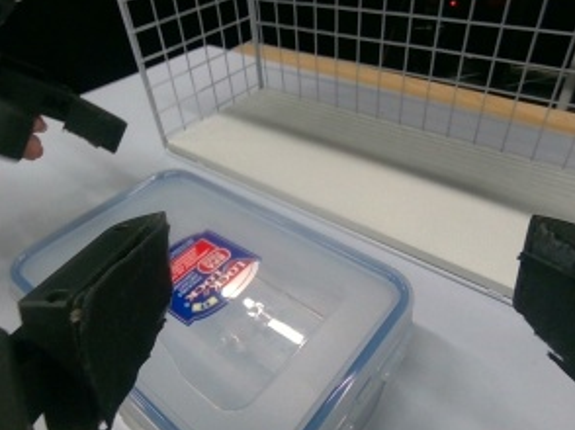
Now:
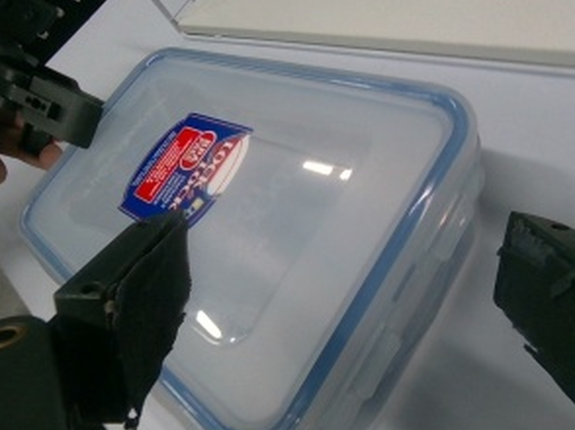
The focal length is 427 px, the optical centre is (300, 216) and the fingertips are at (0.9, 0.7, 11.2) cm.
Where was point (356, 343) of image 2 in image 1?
[328, 426]
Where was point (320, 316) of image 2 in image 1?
[301, 406]
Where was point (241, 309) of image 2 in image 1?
[245, 387]
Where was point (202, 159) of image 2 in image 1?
[217, 268]
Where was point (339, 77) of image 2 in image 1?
[324, 240]
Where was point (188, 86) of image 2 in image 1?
[204, 208]
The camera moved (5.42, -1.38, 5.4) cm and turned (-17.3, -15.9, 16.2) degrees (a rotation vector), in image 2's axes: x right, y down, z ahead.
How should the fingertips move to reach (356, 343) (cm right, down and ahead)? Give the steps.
Same point in image 1: (328, 426)
Lens distortion: small
Without the rotation = (328, 426) rotated by (17.3, 15.9, -16.2) degrees = (483, 261)
Shift in x = 483 - 356 = 127 px
Pixels from centre = 483 - 300 = 183 px
Depth = (focal length · move right - pixels from centre · move ahead) / shift = (427 · 5.42 - 183 · 5.4) / 127 = (2314.34 - 988.2) / 127 = 1326.14 / 127 = 10.4 cm
Right of the camera = (x - centre x) · depth / focal length = (356 - 300) · 10.4 / 427 = 1.4 cm
Down from the camera = (y - centre y) · depth / focal length = (343 - 216) · 10.4 / 427 = 3.1 cm
From the fingertips = (right, down, depth) - fingertips = (1.4, 3.1, 10.4) - (0.9, 0.7, 11.2) = (0.5, 2.4, -0.8) cm
Between the fingers? no
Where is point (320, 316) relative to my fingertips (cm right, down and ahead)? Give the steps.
Same point in image 1: (301, 406)
Lens distortion: small
Without the rotation = (301, 406) rotated by (17.3, 15.9, -16.2) degrees = (452, 249)
Shift in x = 452 - 320 = 132 px
Pixels from centre = 452 - 300 = 152 px
Depth = (focal length · move right - pixels from centre · move ahead) / shift = (427 · 5.42 - 152 · 5.4) / 132 = (2314.34 - 820.8) / 132 = 1493.54 / 132 = 11.3 cm
Right of the camera = (x - centre x) · depth / focal length = (320 - 300) · 11.3 / 427 = 0.5 cm
Down from the camera = (y - centre y) · depth / focal length = (316 - 216) · 11.3 / 427 = 2.6 cm
From the fingertips = (right, down, depth) - fingertips = (0.5, 2.6, 11.3) - (0.9, 0.7, 11.2) = (-0.4, 1.9, 0.1) cm
Between the fingers? no
